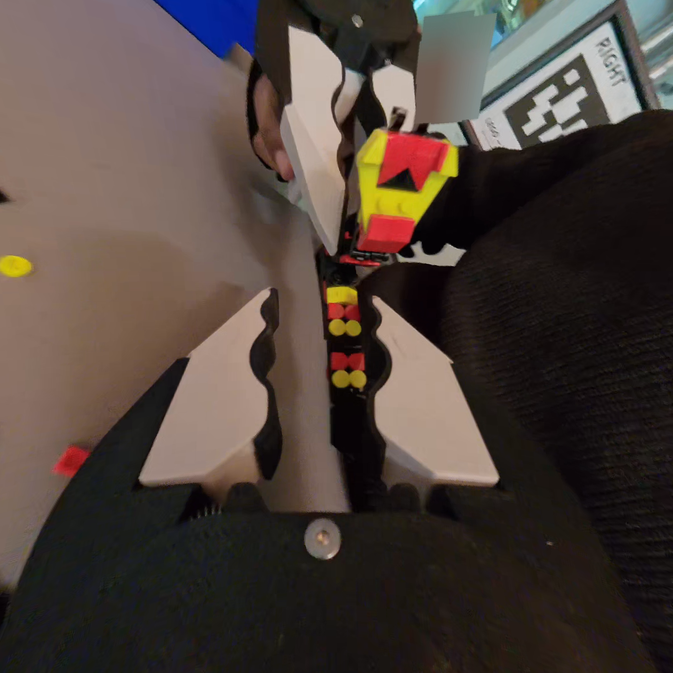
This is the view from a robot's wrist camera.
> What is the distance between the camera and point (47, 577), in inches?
I'd estimate 1.9 inches.
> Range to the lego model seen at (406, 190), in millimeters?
It's roughly 98 millimeters from the lens.
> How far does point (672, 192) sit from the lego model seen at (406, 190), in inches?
Around 9.4 inches, point to point.
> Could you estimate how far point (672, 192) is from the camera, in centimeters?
I'd estimate 21.3 centimeters.
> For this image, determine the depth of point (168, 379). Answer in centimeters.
Around 8.5 centimeters.
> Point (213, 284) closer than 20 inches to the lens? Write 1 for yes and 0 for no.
1
